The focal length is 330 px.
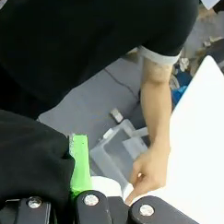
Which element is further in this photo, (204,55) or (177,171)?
(204,55)

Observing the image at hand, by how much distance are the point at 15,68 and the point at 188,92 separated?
3.140ft

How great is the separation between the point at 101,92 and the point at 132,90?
346 mm

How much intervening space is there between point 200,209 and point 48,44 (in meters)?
1.001

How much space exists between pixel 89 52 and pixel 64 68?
9.3cm

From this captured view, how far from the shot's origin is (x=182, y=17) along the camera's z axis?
29.90 inches

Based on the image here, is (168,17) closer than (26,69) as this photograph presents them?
Yes

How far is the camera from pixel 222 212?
1.532m

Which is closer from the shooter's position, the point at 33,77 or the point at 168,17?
the point at 168,17

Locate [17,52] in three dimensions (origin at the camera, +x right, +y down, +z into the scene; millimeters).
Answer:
(-267, -168, 922)

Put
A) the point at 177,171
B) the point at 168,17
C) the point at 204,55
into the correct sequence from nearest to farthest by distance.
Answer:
the point at 168,17
the point at 177,171
the point at 204,55

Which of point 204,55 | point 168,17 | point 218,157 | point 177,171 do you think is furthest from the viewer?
point 204,55

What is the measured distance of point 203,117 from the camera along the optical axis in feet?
5.425

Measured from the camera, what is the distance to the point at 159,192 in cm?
127.5

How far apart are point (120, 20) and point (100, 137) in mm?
1636

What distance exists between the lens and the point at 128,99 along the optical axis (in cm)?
269.9

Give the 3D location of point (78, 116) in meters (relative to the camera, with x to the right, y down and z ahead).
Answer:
(-0.227, 0.033, 2.305)

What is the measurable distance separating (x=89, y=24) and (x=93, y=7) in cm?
4.5

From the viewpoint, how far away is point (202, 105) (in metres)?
1.684

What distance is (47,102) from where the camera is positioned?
102.6 cm

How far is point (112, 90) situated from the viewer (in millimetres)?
2607

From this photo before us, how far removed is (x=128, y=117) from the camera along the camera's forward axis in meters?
2.591

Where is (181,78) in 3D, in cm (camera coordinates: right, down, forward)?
(66.1, -30.8, 314.4)
